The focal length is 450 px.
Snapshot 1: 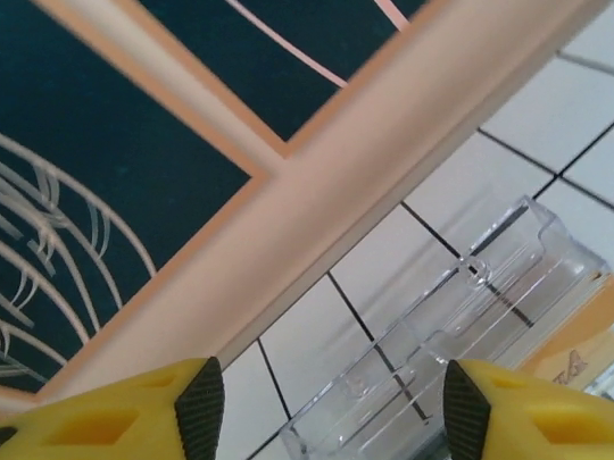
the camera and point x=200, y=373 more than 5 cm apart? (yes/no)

yes

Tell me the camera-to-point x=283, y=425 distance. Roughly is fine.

about 39 cm

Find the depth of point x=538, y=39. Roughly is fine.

about 41 cm

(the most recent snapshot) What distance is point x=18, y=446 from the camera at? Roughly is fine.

about 6 cm

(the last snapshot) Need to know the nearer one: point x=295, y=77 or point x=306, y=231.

point x=295, y=77

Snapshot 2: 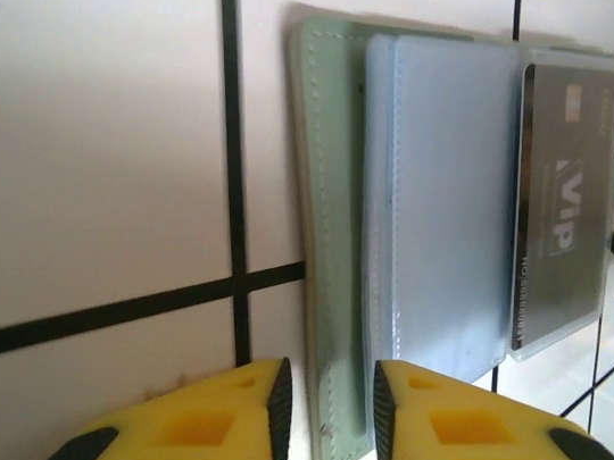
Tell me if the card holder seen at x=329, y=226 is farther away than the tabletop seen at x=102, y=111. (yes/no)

yes

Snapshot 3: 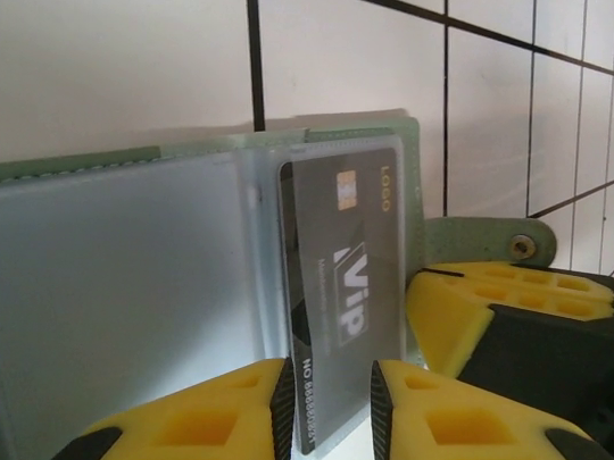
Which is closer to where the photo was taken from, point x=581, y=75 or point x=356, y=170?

point x=356, y=170

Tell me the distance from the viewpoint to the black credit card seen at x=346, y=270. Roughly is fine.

about 14 cm

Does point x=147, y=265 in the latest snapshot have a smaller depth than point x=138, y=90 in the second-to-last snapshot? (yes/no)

no

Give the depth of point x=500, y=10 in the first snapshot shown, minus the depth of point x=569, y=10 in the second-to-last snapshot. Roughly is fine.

24 cm

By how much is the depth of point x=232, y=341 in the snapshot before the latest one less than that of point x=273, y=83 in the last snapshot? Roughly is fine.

3 cm

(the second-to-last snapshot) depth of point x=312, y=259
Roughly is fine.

about 10 cm

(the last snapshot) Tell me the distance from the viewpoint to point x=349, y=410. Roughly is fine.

about 15 cm

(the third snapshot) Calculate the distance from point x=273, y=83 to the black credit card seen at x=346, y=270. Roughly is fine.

about 6 cm

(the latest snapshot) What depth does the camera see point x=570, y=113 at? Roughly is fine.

about 30 cm

